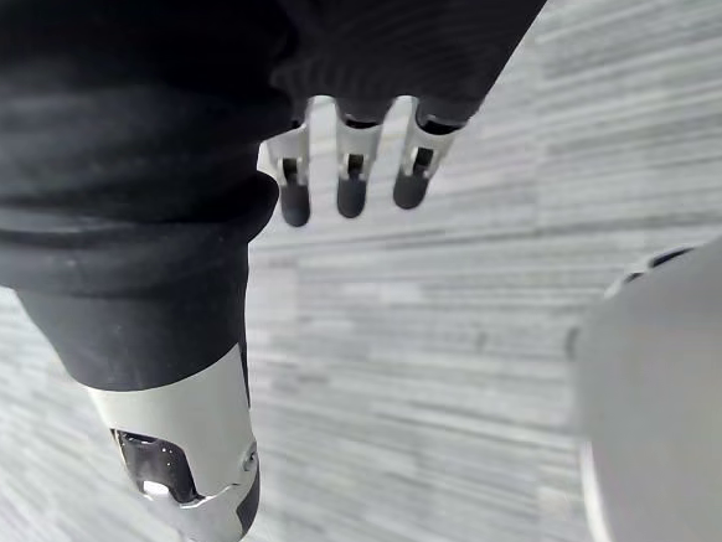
In this picture, how far from the camera is the spot at pixel [541, 101]? A rough figure will do. Spell it out.
fifty-eight centimetres
Distance from camera: which is greater, the spot at pixel [288, 277] or the spot at pixel [357, 78]?
the spot at pixel [288, 277]
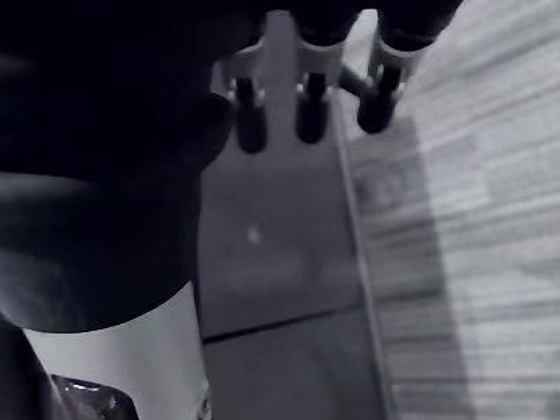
In this picture, how far from the camera is the spot at pixel [401, 60]? A rough figure will do. Spell it out.
eleven centimetres
Distance from camera: which is greater, the spot at pixel [436, 103] or the spot at pixel [524, 312]?
the spot at pixel [436, 103]
